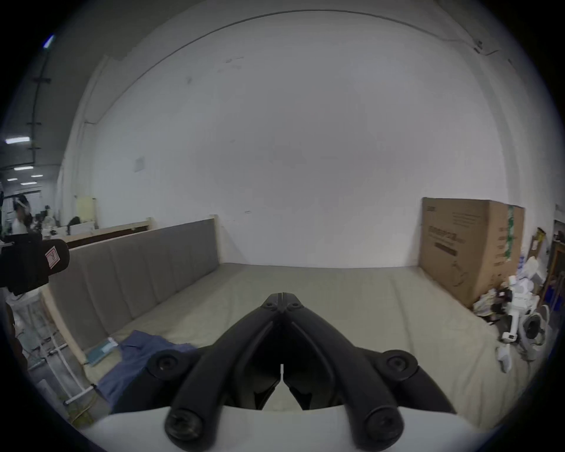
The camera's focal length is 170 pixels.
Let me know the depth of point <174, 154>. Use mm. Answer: From where the picture was taken, point <174, 154> is about 1238 millimeters away.
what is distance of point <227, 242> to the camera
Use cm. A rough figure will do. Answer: From the lens, point <227, 242> is about 124 centimeters away.
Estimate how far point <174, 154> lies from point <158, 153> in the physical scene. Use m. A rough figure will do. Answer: Straight-line distance, point <158, 153> to point <174, 154>: 0.27 meters.
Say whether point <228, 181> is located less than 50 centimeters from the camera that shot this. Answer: no
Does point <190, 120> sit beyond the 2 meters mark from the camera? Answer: no
